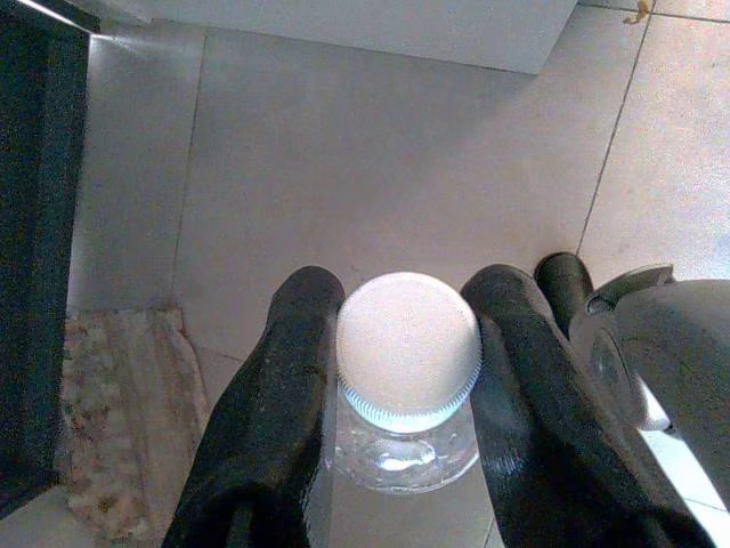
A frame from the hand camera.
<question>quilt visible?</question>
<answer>No</answer>
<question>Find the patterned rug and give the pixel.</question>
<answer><114, 424></answer>
